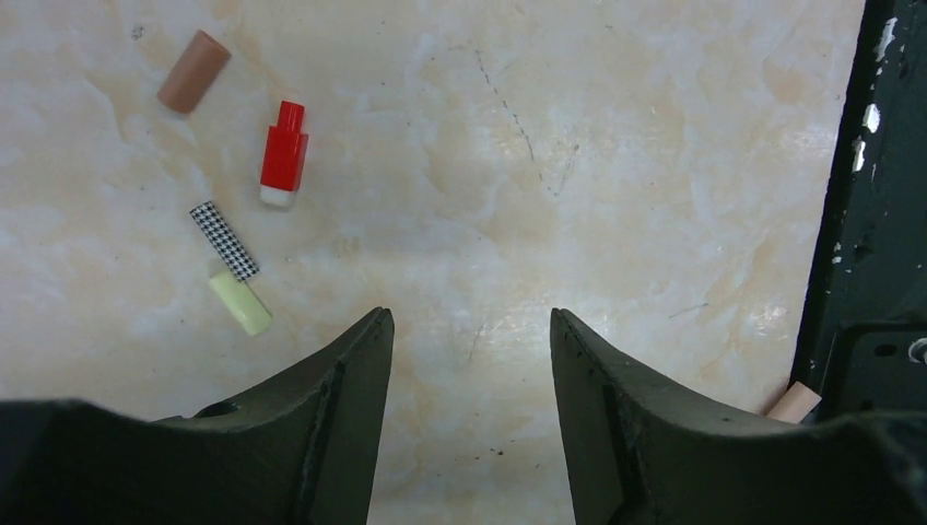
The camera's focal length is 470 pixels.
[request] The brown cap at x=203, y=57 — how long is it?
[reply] 3cm, roughly.
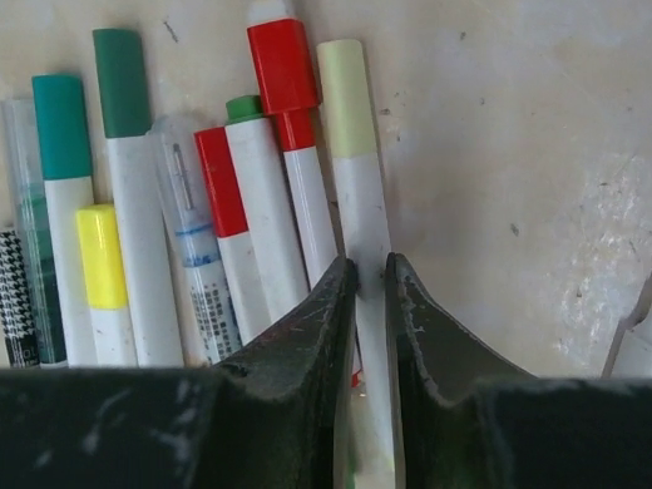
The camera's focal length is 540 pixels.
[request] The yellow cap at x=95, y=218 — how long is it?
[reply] 3cm, roughly.
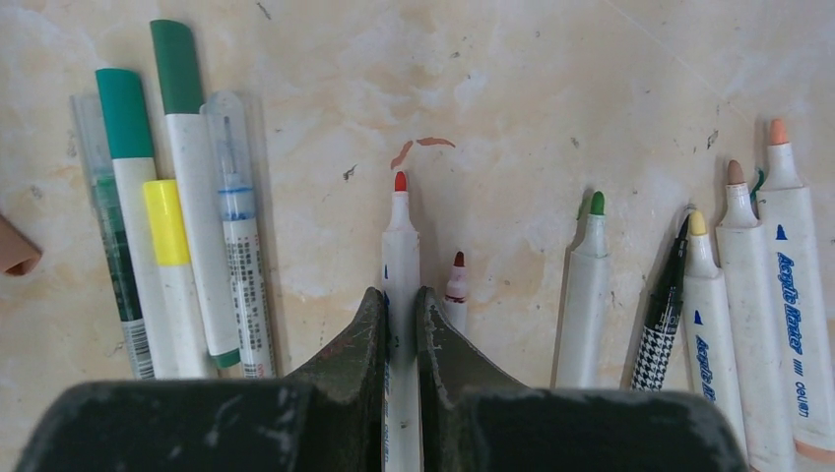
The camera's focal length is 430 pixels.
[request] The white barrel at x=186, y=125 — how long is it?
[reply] 9cm, roughly.
